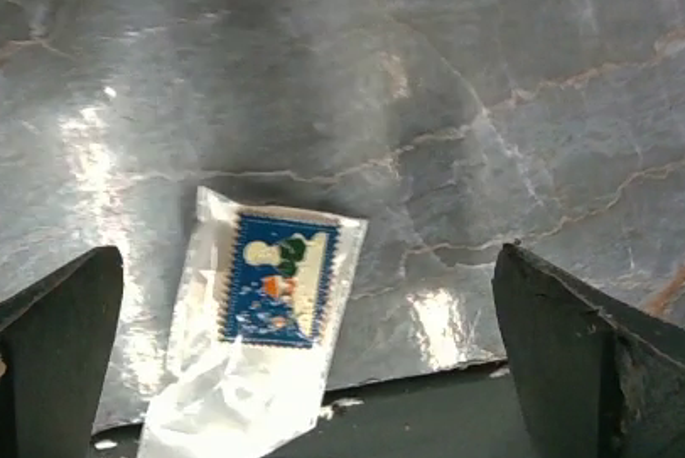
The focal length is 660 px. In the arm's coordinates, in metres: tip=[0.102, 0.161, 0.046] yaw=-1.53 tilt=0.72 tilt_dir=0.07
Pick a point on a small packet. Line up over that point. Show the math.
Small packet: pixel (269, 269)
Where the gripper would land: (309, 231)
Offset right in the image: about -0.011 m
Offset up in the image: about -0.011 m
Image right, in the arm's axes = (cos(yaw), sin(yaw)) = (cos(-1.53), sin(-1.53)) = (0.041, -0.999)
Image up, in the arm's axes = (-sin(yaw), cos(yaw)) = (0.999, 0.041)
Move = offset right * image right + offset up * image up = -0.011 * (0.041, -0.999) + (-0.011) * (0.999, 0.041) = (-0.011, 0.011) m
Target = tip + move = (0.102, 0.161) + (-0.011, 0.011) = (0.091, 0.172) m
Distance to move = sqrt((-0.011)^2 + 0.011^2) = 0.016 m
Lined up already (within 0.02 m)? 0.016 < 0.02, so yes
